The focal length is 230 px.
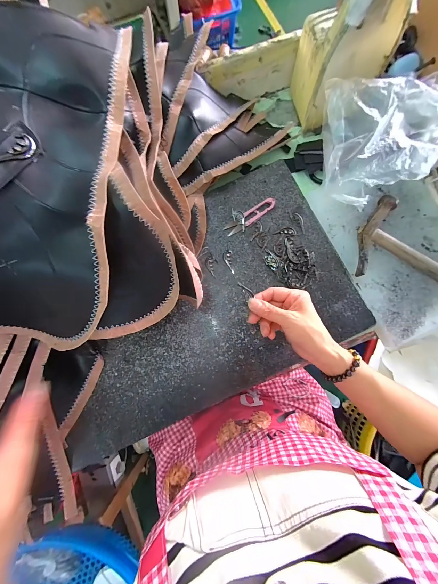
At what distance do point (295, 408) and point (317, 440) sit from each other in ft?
0.632

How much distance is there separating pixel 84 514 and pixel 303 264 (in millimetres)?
1069

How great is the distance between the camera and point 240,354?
0.367m

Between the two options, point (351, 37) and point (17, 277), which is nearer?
point (17, 277)

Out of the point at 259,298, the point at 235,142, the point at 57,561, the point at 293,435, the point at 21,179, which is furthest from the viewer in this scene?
the point at 57,561

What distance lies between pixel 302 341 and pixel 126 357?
278 millimetres

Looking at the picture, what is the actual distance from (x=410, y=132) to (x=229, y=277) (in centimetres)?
34.6

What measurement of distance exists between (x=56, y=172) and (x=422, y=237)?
54.1 cm

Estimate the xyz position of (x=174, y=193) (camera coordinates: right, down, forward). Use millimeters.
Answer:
(-60, -133, 302)

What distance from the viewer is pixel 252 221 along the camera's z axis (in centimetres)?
40.0

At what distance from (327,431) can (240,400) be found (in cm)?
17.0

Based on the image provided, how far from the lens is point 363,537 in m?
0.154

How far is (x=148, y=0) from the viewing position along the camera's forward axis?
118.9cm

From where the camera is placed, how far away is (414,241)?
1.278 ft

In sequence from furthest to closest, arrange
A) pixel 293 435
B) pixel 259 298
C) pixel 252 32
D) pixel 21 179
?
pixel 252 32 > pixel 259 298 > pixel 293 435 > pixel 21 179

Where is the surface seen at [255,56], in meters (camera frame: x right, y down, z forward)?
(0.064, -0.415, 0.397)

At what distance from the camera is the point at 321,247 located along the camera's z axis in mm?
389

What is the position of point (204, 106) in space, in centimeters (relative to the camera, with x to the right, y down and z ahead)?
(-2.5, -31.5, 38.3)

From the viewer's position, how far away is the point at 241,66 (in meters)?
0.406

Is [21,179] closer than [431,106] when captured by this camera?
Yes

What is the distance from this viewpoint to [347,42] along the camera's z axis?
328 mm

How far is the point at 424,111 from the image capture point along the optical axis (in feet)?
1.073

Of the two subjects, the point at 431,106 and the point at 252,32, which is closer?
the point at 431,106
